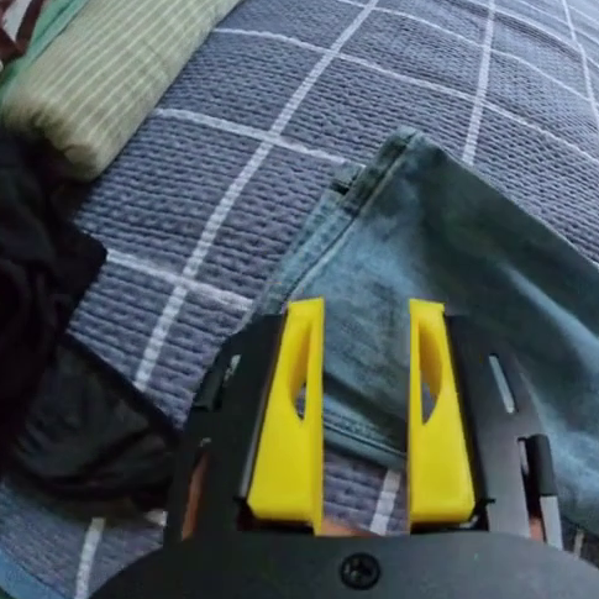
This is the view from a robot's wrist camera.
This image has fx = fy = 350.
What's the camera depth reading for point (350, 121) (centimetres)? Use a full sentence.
Point (350, 121) is at a depth of 32.4 cm.

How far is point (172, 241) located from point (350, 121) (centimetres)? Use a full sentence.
The distance of point (172, 241) from point (350, 121) is about 20.8 cm.

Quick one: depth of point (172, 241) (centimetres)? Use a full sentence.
Point (172, 241) appears at a camera distance of 27.6 cm.

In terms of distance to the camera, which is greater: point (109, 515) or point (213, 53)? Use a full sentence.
For point (109, 515) versus point (213, 53), the deeper object is point (213, 53).

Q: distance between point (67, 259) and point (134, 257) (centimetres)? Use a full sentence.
The distance separating point (67, 259) and point (134, 257) is roughly 5.5 cm.

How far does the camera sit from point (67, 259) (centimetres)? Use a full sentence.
As far as I can tell, point (67, 259) is 24.0 cm from the camera.

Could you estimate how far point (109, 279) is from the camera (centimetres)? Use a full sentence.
Along the camera's viewing axis, point (109, 279) is 26.6 cm out.

